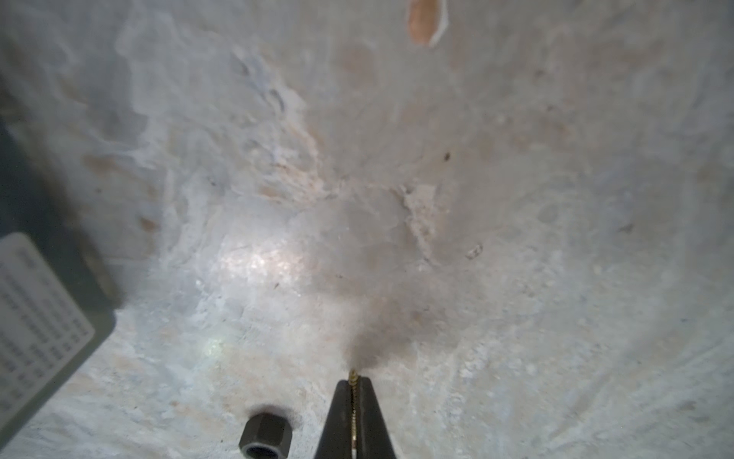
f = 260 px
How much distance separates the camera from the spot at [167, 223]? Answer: About 7.6 centimeters.
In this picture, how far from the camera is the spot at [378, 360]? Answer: About 10.0 centimeters.
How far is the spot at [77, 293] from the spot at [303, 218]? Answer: About 7.0 centimeters.
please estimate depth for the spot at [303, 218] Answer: About 7.3 centimeters.
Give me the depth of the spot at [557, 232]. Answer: About 7.0 centimeters.
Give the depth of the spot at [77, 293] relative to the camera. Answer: About 7.6 centimeters.
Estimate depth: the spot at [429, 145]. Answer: About 6.1 centimeters.
